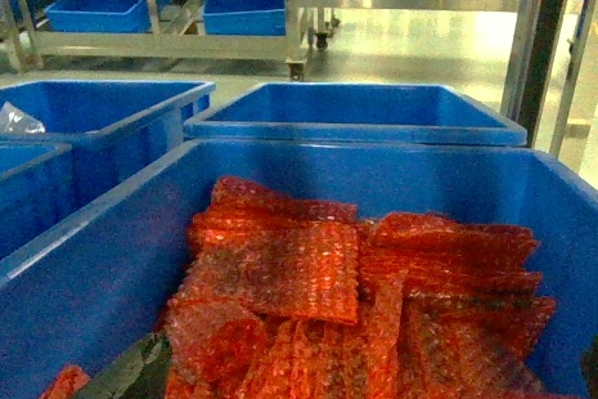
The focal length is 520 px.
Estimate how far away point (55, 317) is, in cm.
27.9
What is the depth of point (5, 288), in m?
0.241
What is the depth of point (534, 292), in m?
0.419
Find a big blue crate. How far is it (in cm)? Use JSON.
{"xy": [284, 111], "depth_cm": 94.3}
